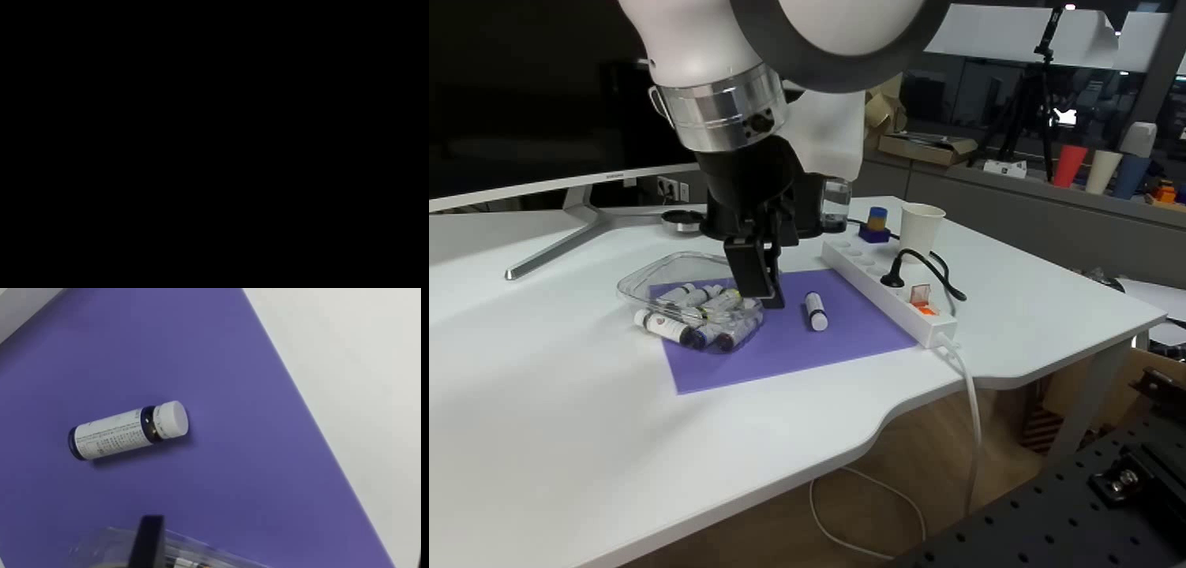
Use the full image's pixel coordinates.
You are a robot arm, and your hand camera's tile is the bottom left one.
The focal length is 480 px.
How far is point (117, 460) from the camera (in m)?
0.328
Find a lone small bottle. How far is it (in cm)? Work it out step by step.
Pixel: (126, 430)
Edges: (69, 446), (187, 416)
Size in pixels = sqrt((187 - 69)**2 + (446 - 416)**2) = 122 px
Real size ~ 8.0 cm
Depth = focal length * real size / size in pixels = 480 * 8.0 / 122 = 31.5 cm
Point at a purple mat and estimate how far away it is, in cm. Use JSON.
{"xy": [204, 361], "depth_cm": 30.0}
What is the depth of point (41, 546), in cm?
35.9
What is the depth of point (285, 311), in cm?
28.0
